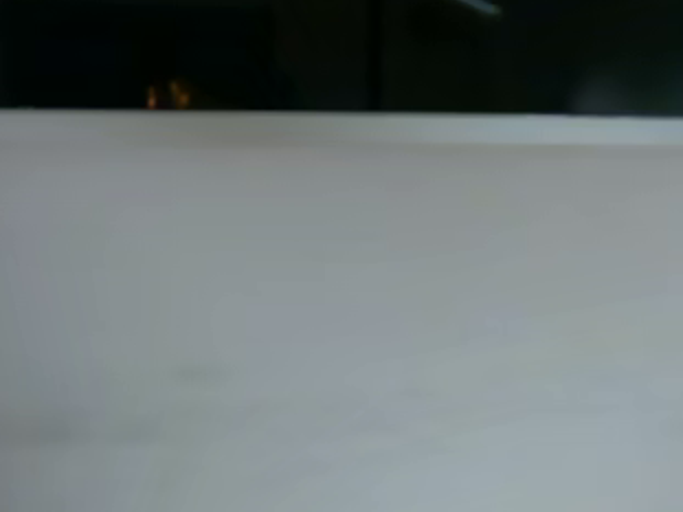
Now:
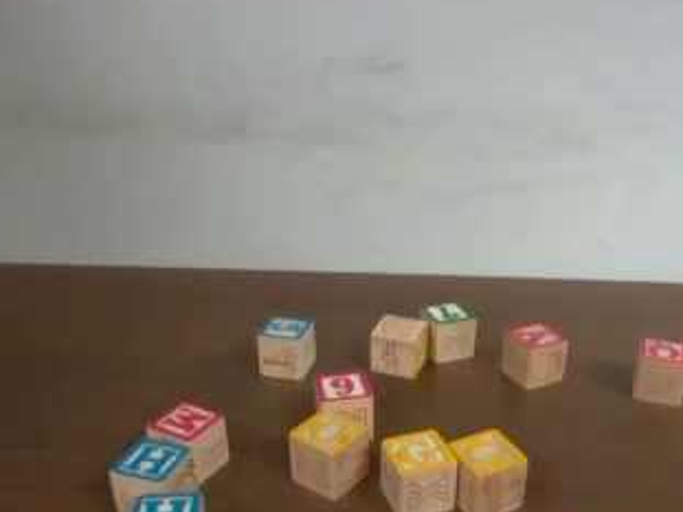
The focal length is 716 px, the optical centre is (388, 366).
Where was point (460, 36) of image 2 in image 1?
[265, 347]
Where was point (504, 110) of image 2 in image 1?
[310, 405]
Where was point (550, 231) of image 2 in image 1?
[363, 503]
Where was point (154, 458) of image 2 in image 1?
out of view
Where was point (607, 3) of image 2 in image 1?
[385, 317]
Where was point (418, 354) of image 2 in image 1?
out of view
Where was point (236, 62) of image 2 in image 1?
[61, 378]
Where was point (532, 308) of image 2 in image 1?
out of view
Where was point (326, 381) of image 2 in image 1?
out of view
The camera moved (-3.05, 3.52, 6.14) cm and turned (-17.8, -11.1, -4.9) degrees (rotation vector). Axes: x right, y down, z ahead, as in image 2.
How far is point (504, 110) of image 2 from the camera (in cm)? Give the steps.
Match in image 1: (310, 405)
Lens distortion: small
With the camera's turn undone = (310, 405) rotated by (17.8, 11.1, 4.9) degrees = (457, 177)
Disparity in y = 177 - 110 = 67 px
Pixels from centre = 177 - 366 = -189 px
Depth = (focal length × move down - pixels from centre × move ahead) / disparity = (716 × 3.52 - (-189) × 6.14) / 67 = (2520.32 - (-1160.46)) / 67 = 3680.78 / 67 = 54.9 cm
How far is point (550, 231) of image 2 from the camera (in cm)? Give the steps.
Match in image 1: (363, 503)
Lens distortion: small
With the camera's turn undone = (363, 503) rotated by (17.8, 11.1, 4.9) degrees = (501, 282)
Disparity in y = 282 - 231 = 51 px
Pixels from centre = 282 - 366 = -84 px
Depth = (focal length × move down - pixels from centre × move ahead) / disparity = (716 × 3.52 - (-84) × 6.14) / 51 = (2520.32 - (-515.76)) / 51 = 3036.08 / 51 = 59.5 cm
